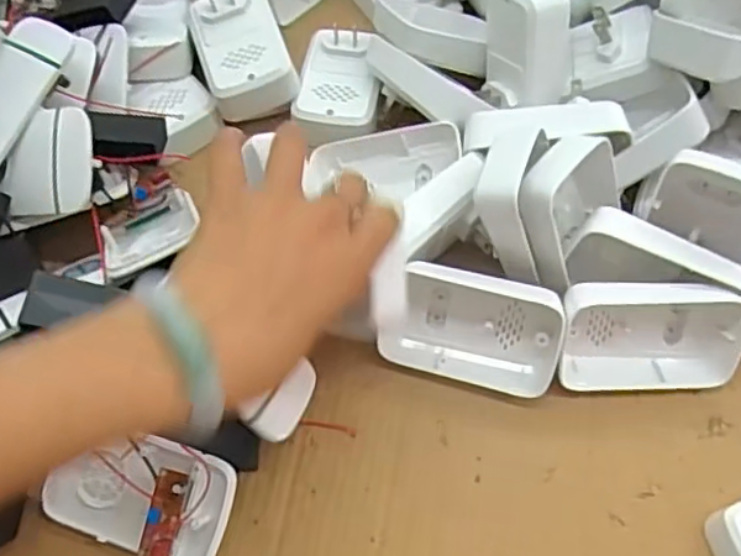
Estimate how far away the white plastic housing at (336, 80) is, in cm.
50.8
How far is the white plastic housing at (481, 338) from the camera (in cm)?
41.5
